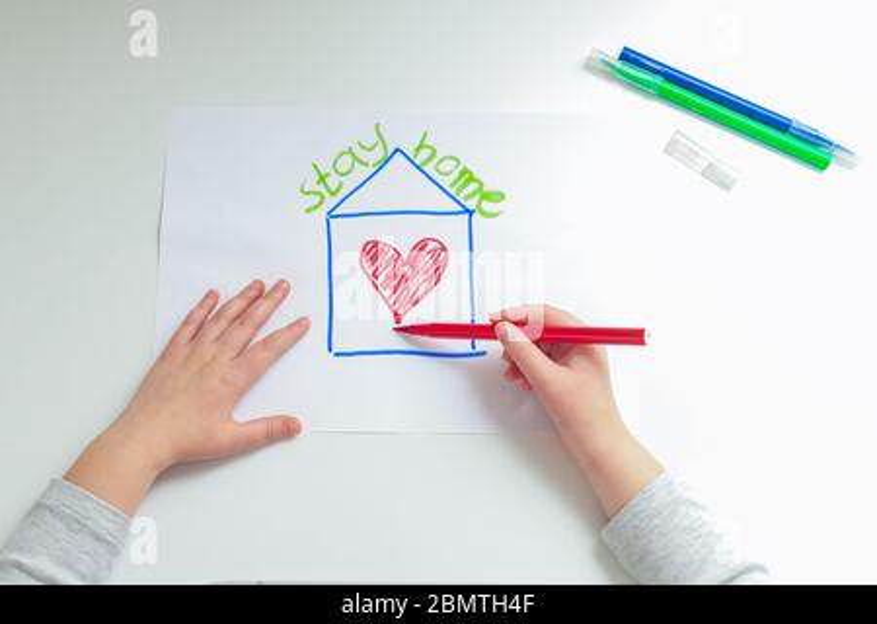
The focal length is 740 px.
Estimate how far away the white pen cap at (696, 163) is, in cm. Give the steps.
Opposite edges: (668, 139), (737, 182)
Physical size parallel to the image plane ≈ 7.7 cm
Size in pixels = √((737 − 668)² + (182 − 139)²) = 81 px
Depth = focal length × physical size ÷ size in pixels = 740 × 7.7 ÷ 81 = 70.3 cm
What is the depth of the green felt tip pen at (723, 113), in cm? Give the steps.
Opposite edges: (591, 57), (832, 164)
Physical size parallel to the image plane ≈ 25.5 cm
Size in pixels = √((832 − 591)² + (164 − 57)²) = 264 px
Depth = focal length × physical size ÷ size in pixels = 740 × 25.5 ÷ 264 = 71.5 cm
